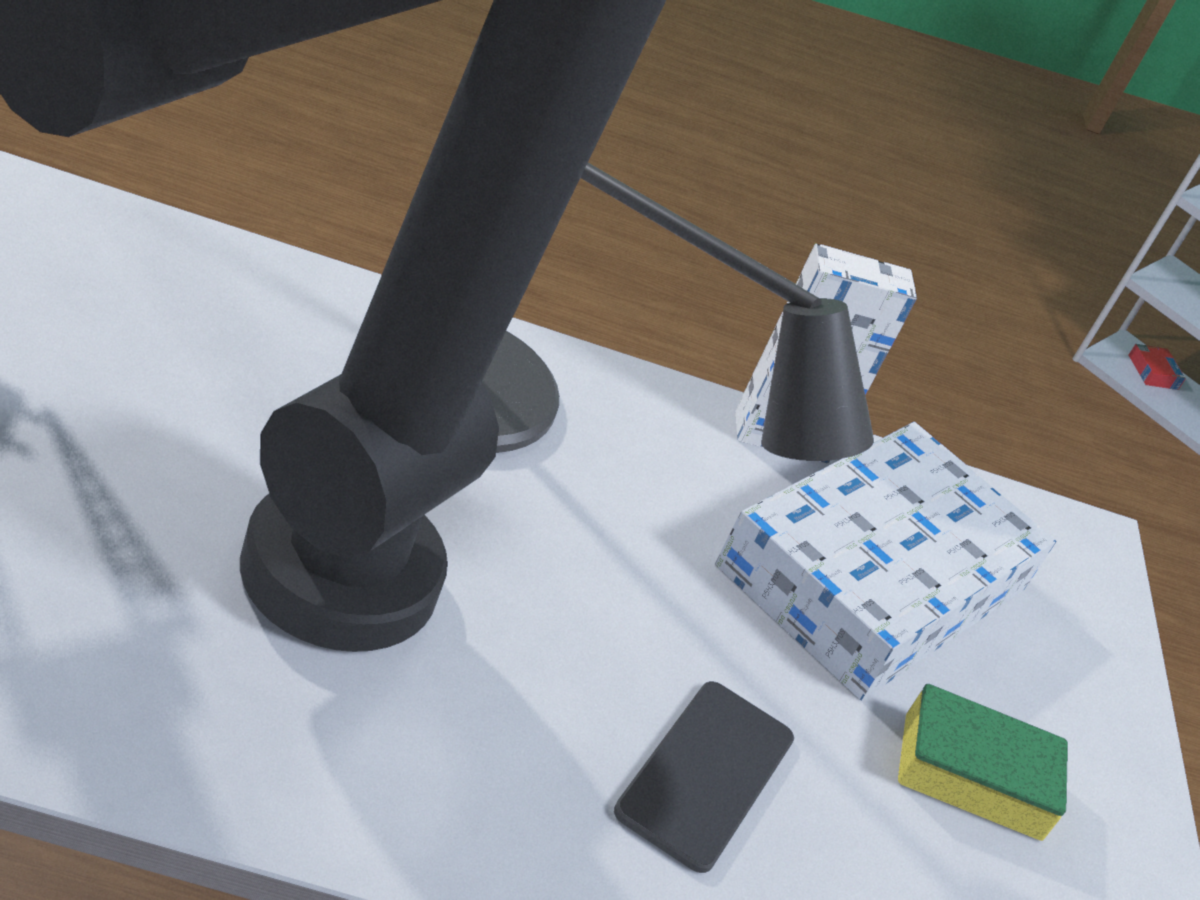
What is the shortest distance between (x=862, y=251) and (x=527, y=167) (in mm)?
2446

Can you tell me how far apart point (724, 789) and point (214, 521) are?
15.17 inches

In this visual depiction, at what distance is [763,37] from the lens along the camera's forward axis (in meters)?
3.843

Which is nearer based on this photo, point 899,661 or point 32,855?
point 899,661

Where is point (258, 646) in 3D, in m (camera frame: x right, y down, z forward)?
(-0.218, 0.125, 1.135)

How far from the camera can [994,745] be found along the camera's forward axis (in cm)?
122.5

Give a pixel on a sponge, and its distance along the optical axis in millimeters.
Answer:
(984, 762), 1210 millimeters

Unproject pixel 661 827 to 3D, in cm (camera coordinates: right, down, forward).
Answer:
(3.9, 23.7, 111.7)

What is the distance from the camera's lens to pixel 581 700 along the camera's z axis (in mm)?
1186

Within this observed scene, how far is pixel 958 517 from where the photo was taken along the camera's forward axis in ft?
4.484

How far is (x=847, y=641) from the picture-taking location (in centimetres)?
125.9

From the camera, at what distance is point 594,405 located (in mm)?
1424

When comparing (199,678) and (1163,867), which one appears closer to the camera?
(199,678)

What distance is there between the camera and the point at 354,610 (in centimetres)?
113.5

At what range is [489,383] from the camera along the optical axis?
1.374 m

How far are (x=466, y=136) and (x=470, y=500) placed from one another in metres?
0.420

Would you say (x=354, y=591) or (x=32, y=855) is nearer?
(x=354, y=591)

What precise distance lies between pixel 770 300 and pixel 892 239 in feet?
1.348
